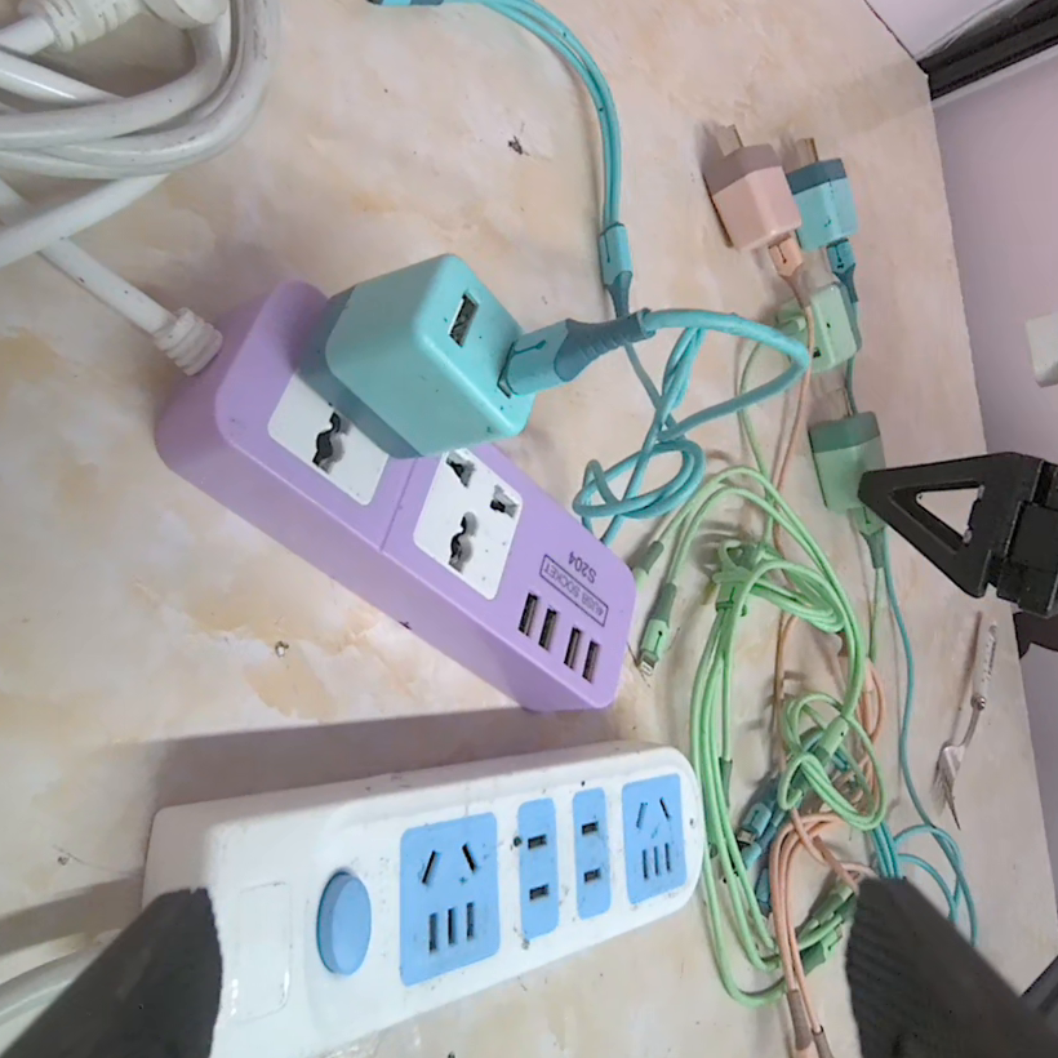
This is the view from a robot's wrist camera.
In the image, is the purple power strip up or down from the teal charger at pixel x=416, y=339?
down
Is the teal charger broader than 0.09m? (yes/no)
no
